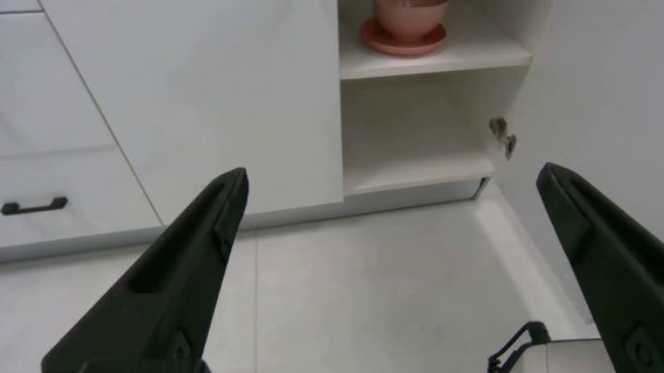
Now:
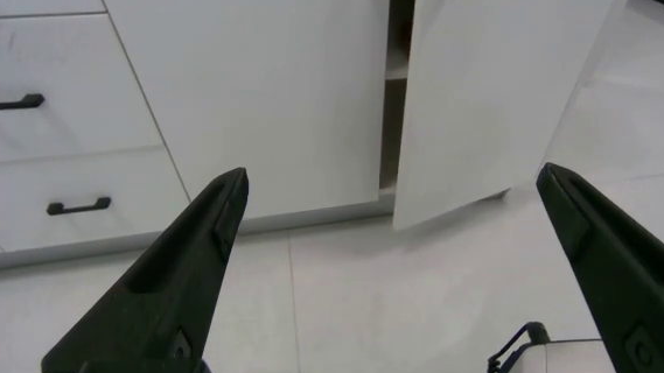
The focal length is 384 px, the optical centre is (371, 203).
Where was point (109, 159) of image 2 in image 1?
[62, 159]
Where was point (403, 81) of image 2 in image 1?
[359, 81]
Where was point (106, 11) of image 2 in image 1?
[42, 10]
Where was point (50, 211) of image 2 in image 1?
[5, 211]
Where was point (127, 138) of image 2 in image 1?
[79, 138]
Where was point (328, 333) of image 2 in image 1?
[288, 335]
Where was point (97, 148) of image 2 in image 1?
[48, 148]
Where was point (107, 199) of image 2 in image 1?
[64, 199]
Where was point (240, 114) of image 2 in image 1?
[193, 114]
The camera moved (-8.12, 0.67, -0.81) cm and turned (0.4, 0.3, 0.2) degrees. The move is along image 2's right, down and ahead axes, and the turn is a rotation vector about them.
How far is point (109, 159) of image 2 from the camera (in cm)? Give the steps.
In image 1: (62, 159)
Lens distortion: too large to triangulate
Depth by eye ≈ 64.7 cm
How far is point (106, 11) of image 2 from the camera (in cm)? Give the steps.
In image 1: (42, 10)
Lens distortion: too large to triangulate
Depth by eye ≈ 49.8 cm
